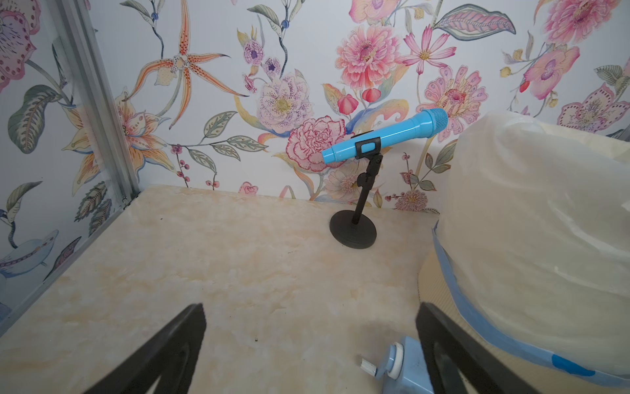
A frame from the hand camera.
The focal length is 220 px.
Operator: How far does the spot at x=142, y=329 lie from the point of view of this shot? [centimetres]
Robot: 30.0 centimetres
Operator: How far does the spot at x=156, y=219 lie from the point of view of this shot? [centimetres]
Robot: 45.8 centimetres
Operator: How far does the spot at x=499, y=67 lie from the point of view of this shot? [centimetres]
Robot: 45.6 centimetres
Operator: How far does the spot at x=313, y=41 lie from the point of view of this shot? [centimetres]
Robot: 41.4 centimetres
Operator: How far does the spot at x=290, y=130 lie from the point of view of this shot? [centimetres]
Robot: 49.7 centimetres
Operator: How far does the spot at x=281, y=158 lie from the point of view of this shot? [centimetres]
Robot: 53.1 centimetres
